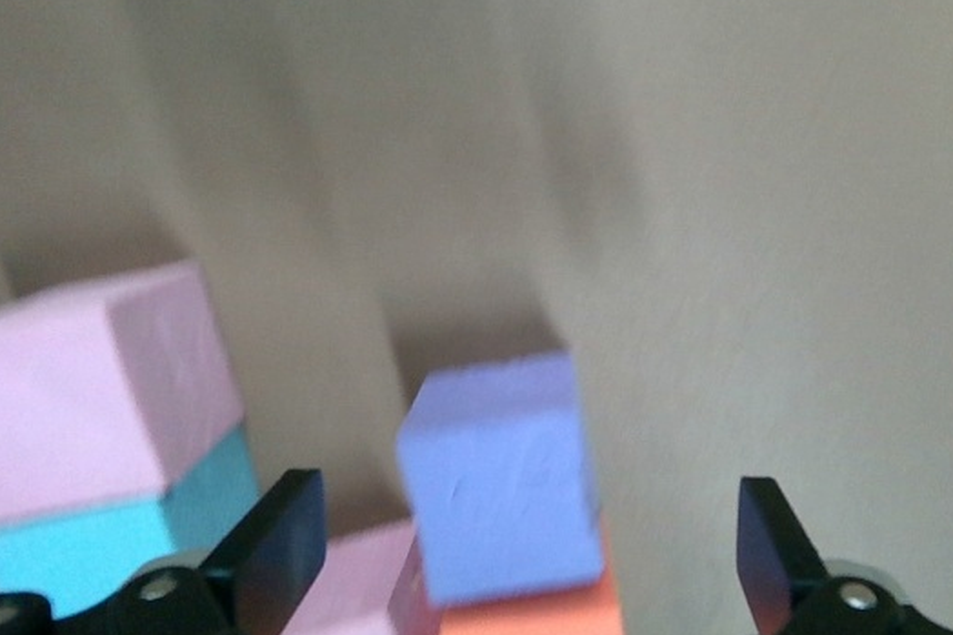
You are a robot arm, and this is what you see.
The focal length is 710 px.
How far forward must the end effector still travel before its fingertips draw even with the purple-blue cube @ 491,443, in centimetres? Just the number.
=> 5.3
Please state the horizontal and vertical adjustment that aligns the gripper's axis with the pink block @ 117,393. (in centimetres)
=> 13.0 left, 1.3 up
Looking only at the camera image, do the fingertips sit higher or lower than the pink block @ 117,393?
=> lower
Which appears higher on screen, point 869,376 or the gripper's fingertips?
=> point 869,376
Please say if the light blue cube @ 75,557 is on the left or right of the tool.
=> left
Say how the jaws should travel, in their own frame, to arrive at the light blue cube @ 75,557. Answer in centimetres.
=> 14.7 left, 4.0 down, 5.2 forward
